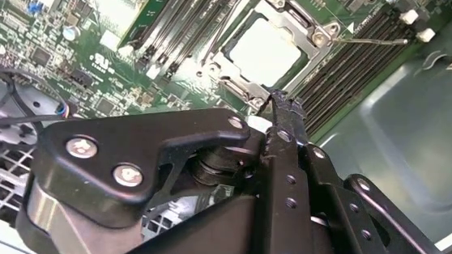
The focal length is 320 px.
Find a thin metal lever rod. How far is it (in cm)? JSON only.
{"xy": [373, 40], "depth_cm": 24.0}
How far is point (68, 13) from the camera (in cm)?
23.0
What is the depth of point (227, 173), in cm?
11.1
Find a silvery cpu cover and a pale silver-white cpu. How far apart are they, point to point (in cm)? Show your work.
Silvery cpu cover: at (244, 85), depth ≈ 25.4 cm
Pale silver-white cpu: at (263, 49), depth ≈ 23.9 cm
Offset across the image ≈ 2.8 cm
Depth offset = 25.4 - 23.9 = 1.5 cm
Straight-line distance = sqrt(offset across the image^2 + depth offset^2) = sqrt(2.8^2 + 1.5^2) = 3.2 cm
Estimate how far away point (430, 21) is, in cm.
23.9
